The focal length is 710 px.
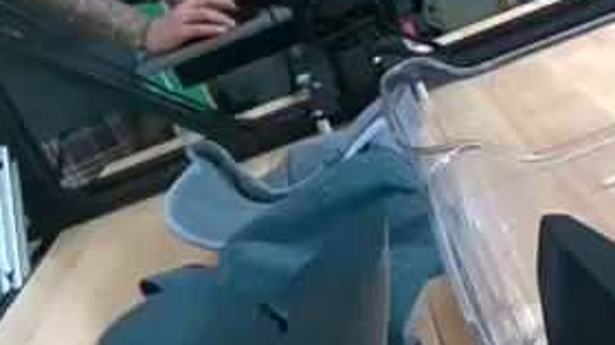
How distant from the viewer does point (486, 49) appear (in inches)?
31.02

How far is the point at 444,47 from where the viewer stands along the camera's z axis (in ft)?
2.72

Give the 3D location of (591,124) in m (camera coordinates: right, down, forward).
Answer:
(0.224, -0.038, 0.538)

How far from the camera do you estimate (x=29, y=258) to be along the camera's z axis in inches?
30.97

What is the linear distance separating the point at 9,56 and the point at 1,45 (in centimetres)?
1.3

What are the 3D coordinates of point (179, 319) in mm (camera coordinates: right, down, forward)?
(-69, 81, 419)

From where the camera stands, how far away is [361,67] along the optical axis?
2.481ft

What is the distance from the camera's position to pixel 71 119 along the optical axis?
0.84m

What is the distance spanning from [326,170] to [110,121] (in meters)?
0.51

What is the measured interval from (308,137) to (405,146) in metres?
0.40

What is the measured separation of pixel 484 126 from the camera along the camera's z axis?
0.62 metres

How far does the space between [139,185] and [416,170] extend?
516mm

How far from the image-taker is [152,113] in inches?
30.95

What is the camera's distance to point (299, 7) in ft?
2.32

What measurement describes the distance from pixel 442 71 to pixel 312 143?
165 mm

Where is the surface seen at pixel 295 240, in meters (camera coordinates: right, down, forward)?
(-0.005, 0.036, 0.388)

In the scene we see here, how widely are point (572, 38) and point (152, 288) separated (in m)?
0.49

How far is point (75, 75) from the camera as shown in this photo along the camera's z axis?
0.77 m
